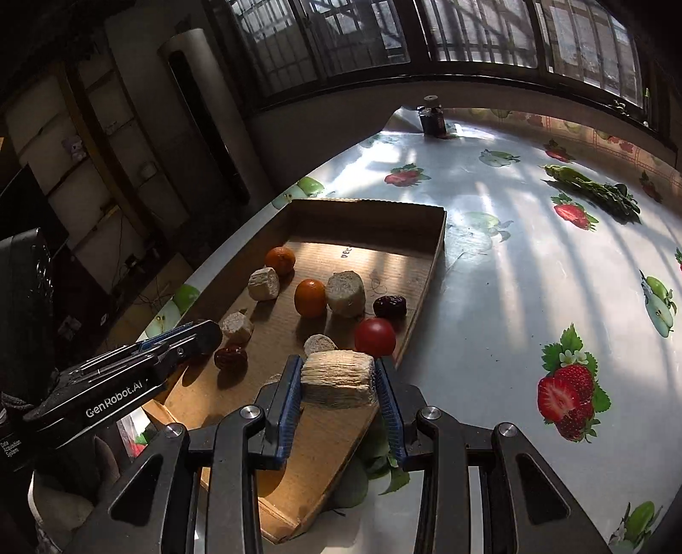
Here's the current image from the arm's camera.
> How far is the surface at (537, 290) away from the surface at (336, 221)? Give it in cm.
23 centimeters
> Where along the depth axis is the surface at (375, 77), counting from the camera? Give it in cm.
103 centimeters
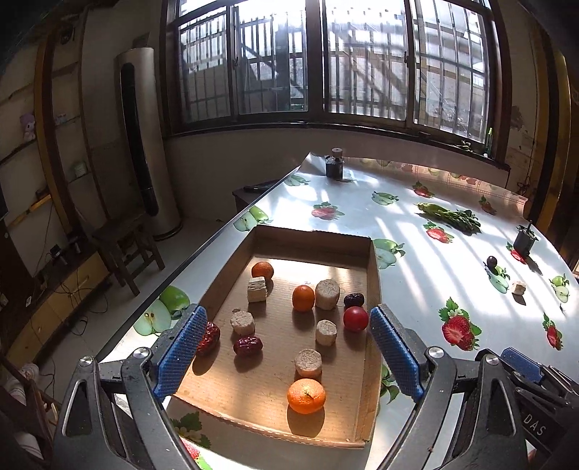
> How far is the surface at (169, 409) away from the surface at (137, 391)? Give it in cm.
18 centimeters
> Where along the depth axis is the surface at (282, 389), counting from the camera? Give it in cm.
19 centimeters
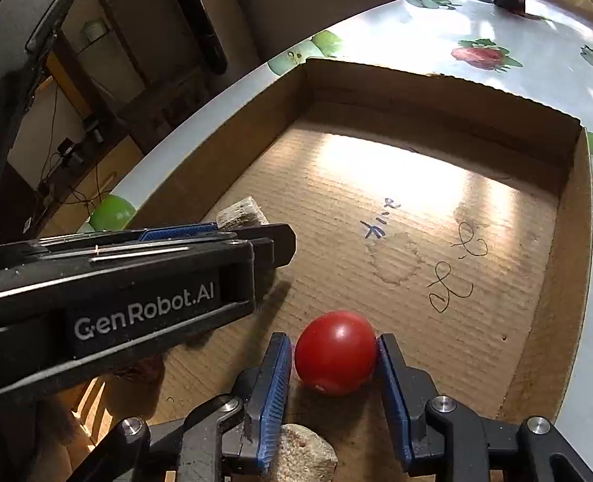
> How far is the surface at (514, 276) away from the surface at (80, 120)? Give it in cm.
194 centimeters
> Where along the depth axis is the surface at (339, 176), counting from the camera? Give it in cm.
18 centimeters
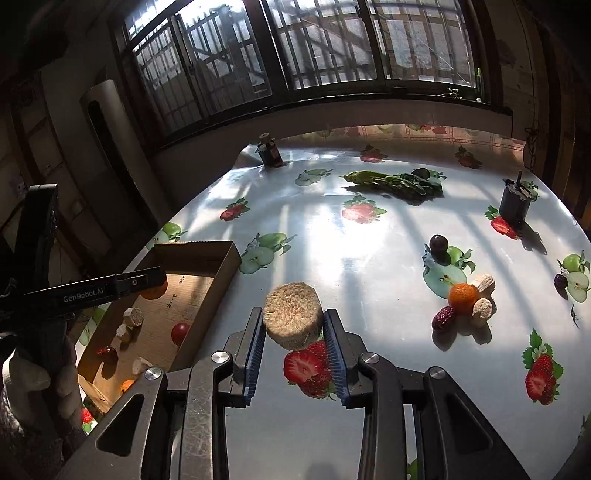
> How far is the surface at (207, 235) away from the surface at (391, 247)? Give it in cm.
33 centimeters
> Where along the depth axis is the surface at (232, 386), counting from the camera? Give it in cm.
6 centimeters
